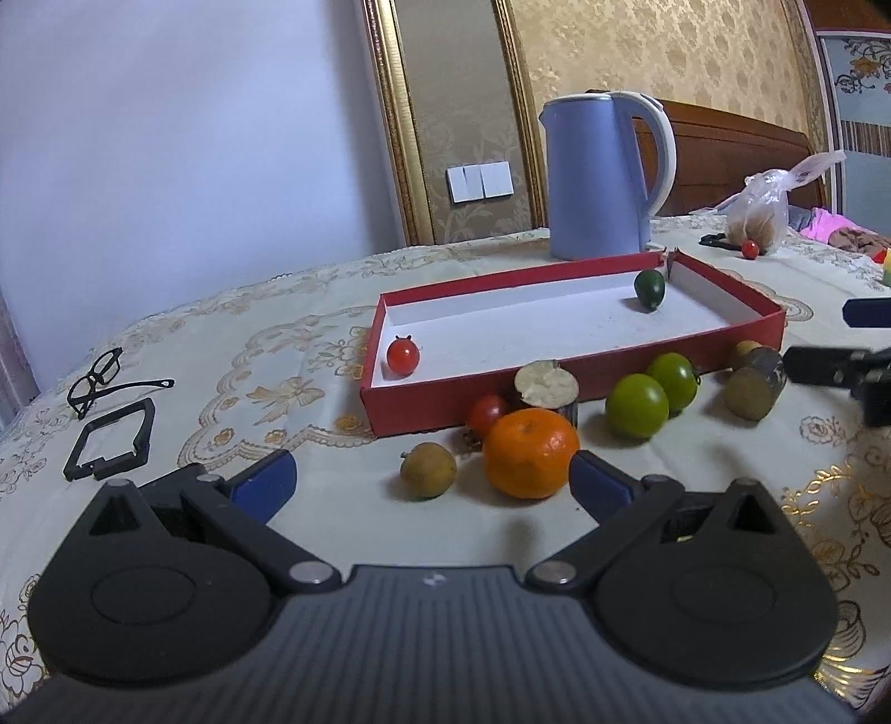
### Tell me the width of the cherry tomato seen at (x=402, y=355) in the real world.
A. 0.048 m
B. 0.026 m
B

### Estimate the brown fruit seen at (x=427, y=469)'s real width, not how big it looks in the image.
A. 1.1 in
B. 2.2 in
A

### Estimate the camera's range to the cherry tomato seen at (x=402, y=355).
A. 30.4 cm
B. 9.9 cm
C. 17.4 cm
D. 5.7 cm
A

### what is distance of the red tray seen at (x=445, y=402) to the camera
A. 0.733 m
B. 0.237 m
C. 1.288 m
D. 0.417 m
B

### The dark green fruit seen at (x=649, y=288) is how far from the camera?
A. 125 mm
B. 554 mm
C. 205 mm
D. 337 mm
D

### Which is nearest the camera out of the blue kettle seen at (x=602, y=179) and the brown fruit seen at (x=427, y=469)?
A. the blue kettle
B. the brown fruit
B

